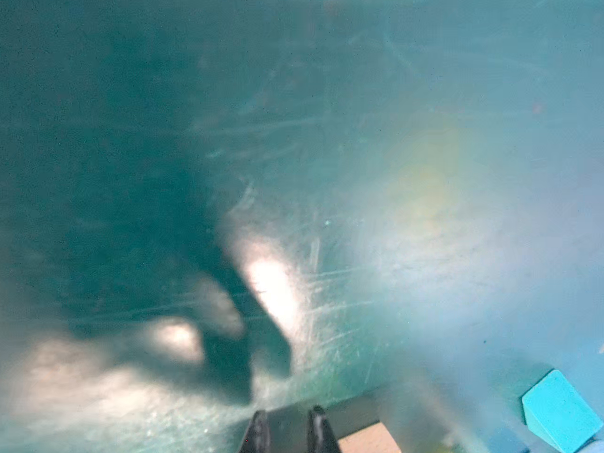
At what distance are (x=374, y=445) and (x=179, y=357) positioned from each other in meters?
0.097

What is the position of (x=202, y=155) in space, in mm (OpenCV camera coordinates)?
(-20, -13, 61)

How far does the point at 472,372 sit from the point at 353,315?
95 mm

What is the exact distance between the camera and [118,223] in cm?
5.9

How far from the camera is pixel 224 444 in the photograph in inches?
3.91

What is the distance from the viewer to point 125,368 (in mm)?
73

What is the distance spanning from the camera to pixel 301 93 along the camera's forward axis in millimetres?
65

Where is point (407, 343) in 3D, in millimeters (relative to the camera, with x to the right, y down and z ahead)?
(40, 42, 120)

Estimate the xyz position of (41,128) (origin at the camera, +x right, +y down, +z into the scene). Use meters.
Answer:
(-0.042, -0.015, 0.049)

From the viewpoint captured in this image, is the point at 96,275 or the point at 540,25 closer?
the point at 96,275

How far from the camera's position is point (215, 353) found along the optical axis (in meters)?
0.082

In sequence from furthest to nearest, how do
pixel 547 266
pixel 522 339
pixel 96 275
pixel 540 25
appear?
1. pixel 522 339
2. pixel 547 266
3. pixel 540 25
4. pixel 96 275

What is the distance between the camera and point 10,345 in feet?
0.194

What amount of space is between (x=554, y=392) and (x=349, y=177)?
0.221 meters

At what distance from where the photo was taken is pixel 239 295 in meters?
0.078

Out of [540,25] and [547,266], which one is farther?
[547,266]

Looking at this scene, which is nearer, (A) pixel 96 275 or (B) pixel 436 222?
(A) pixel 96 275

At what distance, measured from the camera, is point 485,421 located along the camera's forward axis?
192 mm

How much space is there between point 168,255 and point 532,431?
0.279m

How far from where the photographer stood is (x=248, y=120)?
6.3 centimetres

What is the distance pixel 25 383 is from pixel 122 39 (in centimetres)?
6.9

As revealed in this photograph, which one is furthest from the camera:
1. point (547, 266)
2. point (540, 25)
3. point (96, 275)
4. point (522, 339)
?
point (522, 339)

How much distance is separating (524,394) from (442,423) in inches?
2.93
